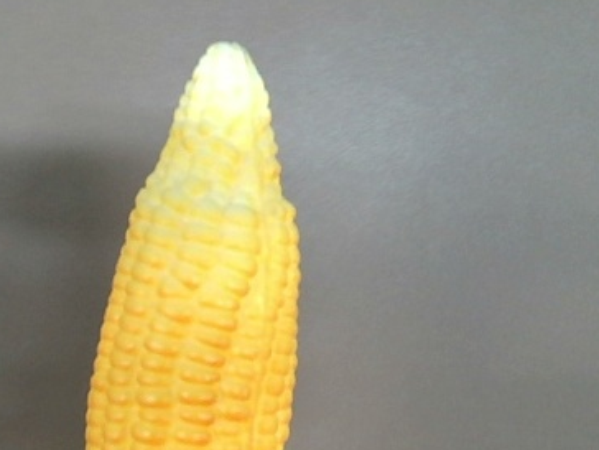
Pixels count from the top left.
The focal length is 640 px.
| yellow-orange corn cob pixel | <195, 358> |
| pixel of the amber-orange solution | amber-orange solution not found |
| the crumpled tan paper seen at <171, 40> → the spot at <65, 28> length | not in this picture |
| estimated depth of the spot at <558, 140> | 277 mm |
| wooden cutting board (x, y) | no wooden cutting board in this image |
